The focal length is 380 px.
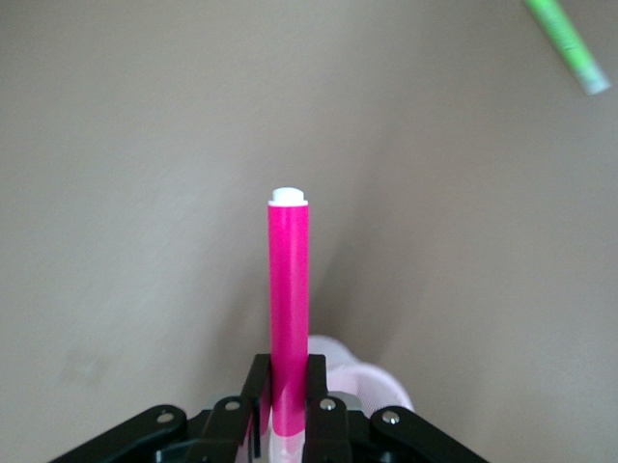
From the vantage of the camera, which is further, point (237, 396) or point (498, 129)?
point (498, 129)

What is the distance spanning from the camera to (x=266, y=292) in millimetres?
302

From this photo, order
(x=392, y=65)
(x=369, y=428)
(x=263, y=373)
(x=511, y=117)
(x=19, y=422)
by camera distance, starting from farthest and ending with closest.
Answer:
(x=511, y=117) > (x=392, y=65) > (x=19, y=422) > (x=263, y=373) > (x=369, y=428)

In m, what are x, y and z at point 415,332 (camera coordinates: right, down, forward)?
(0.092, 0.086, 0.331)

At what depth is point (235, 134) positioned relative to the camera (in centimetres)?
30.1

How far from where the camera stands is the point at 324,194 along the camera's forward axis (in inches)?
12.42

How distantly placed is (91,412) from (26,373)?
0.052 m

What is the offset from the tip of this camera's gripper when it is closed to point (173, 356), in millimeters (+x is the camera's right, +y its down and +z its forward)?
(-96, 30, 120)

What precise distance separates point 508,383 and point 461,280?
11.0 centimetres

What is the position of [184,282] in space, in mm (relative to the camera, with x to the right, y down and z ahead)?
(-98, 36, 288)

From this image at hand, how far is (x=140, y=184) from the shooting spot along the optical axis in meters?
0.283

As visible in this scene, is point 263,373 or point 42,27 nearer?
point 263,373

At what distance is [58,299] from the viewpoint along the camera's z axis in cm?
26.8

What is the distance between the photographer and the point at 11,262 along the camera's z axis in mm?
262

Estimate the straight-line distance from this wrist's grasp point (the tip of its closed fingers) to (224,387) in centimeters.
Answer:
15.2

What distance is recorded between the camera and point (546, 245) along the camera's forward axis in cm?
36.5

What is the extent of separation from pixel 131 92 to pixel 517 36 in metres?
0.359

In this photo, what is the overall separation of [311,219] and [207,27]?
17.6cm

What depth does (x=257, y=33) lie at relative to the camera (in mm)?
307

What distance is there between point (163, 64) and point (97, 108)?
61 millimetres

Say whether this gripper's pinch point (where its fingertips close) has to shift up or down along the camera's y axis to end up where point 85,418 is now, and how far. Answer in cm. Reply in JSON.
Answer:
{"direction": "down", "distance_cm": 7.1}

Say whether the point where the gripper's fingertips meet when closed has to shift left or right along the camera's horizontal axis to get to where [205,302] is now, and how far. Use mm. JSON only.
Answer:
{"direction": "left", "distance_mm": 73}

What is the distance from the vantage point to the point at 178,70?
11.51 inches

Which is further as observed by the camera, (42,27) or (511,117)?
(511,117)

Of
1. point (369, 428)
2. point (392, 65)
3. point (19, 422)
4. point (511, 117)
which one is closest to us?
point (369, 428)

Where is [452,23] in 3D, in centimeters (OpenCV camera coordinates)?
(13.2, -19.9, 34.8)

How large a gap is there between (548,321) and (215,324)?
31.5 centimetres
